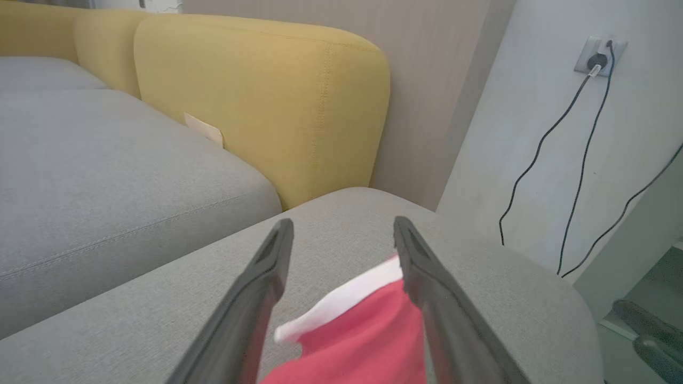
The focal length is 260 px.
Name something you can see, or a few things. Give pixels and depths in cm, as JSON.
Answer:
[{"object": "yellow backrest", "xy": [256, 96], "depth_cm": 65.2}]

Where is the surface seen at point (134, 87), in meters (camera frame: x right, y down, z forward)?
(-0.985, -0.553, 1.201)

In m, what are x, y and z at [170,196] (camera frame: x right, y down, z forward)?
(-0.320, -0.013, 0.482)

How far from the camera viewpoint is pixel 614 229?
74.8 cm

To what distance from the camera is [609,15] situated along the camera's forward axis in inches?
24.42

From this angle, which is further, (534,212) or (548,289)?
(534,212)

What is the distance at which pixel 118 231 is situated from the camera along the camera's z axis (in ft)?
1.32

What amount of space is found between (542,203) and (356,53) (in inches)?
30.11

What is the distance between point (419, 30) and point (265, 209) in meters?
0.60

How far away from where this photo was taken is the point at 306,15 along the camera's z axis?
0.86 meters

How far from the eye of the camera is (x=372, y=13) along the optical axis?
0.72m

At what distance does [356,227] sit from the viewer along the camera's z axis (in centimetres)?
44.4

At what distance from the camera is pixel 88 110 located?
78.4 cm

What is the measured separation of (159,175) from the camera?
51.6cm

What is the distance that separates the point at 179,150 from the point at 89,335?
513mm

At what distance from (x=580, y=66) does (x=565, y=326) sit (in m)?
0.74

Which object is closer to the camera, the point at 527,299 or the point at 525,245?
the point at 527,299

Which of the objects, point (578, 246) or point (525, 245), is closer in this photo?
point (578, 246)
